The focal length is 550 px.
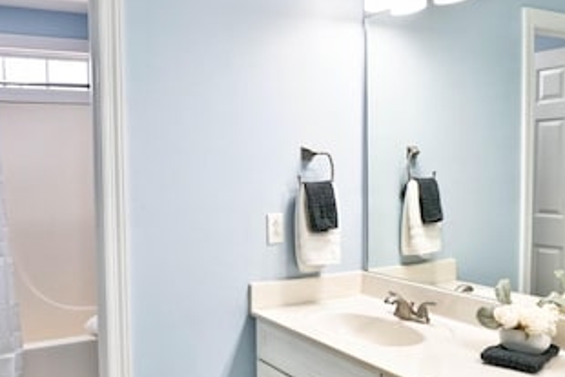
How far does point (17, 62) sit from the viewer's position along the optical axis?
332 centimetres

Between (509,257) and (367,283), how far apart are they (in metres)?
0.62

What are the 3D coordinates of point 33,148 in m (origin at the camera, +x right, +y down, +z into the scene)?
(-1.64, -0.27, 3.46)

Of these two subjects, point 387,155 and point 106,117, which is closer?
point 106,117

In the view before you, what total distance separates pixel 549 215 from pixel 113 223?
1.40m

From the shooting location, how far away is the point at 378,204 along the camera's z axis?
7.83 feet

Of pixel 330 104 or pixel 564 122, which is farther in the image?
pixel 330 104

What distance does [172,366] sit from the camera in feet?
6.55

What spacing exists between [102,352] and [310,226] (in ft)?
2.98

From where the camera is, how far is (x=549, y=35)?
180 centimetres

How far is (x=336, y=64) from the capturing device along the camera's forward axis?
233 cm

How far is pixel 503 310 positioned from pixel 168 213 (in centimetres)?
111

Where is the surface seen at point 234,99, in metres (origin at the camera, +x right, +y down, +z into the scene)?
(-0.19, -0.34, 2.08)

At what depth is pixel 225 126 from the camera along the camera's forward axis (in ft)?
6.77

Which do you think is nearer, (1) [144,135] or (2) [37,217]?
(1) [144,135]

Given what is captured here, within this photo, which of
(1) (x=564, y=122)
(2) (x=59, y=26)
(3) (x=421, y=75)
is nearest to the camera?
(1) (x=564, y=122)

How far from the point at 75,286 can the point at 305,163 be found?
215cm

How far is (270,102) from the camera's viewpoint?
216 cm

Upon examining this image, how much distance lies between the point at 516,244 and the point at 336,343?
0.70m

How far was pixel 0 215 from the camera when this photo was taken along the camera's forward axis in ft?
9.20

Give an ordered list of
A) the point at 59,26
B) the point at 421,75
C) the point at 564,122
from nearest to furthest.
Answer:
the point at 564,122
the point at 421,75
the point at 59,26

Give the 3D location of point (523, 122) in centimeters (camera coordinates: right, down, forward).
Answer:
(77, -21, 189)

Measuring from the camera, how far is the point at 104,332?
6.13 ft
